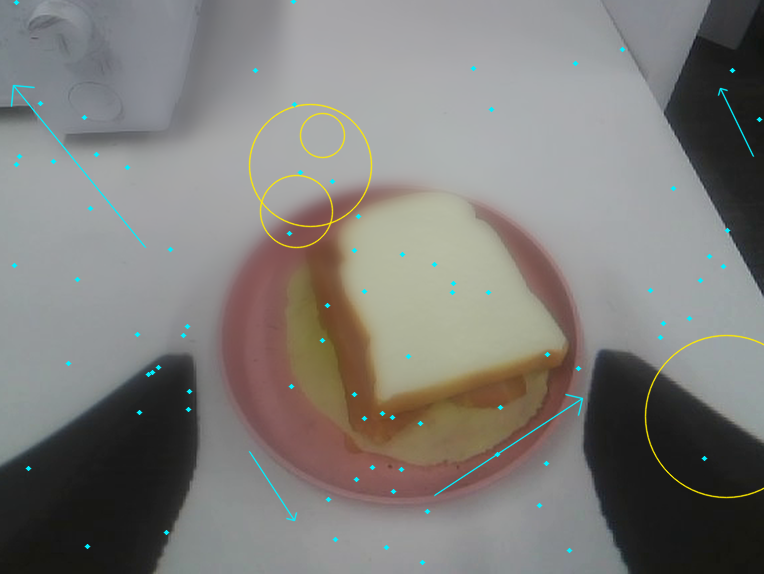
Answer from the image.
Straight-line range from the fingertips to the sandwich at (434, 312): 25 centimeters.
